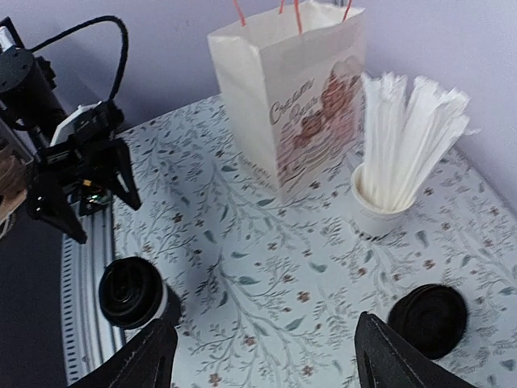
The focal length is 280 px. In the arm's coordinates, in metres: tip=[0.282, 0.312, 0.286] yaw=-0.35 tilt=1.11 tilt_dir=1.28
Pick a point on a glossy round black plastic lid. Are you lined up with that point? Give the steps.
Glossy round black plastic lid: pixel (428, 317)
Spot straight below the gripper: (287, 364)
Offset right in the picture ≈ 0.172 m
Offset up in the picture ≈ 0.027 m
Picture right, in the arm's axes = (cos(yaw), sin(yaw)) = (cos(-0.35), sin(-0.35)) = (0.939, -0.343)
Picture up, in the arm's axes = (-sin(yaw), cos(yaw)) = (0.343, 0.939)
Move = offset right * picture right + offset up * picture up = 0.172 * (0.939, -0.343) + 0.027 * (0.343, 0.939) = (0.171, -0.034) m
Goal = tip + move = (0.282, 0.312) + (0.171, -0.034) = (0.453, 0.278) m
Length of the move = sqrt(0.171^2 + (-0.034)^2) = 0.174 m
Lined up (within 0.02 m)? 0.174 >= 0.02, so no
